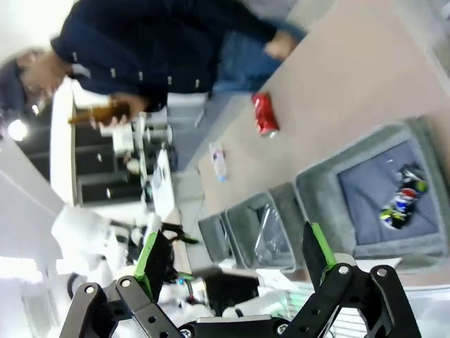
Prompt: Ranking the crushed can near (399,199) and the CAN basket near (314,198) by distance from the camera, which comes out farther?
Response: CAN basket

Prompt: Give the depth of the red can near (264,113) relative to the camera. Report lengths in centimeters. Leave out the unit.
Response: 70.6

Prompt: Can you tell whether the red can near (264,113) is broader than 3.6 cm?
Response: yes

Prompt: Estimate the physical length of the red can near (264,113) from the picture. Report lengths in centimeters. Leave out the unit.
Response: 13.1

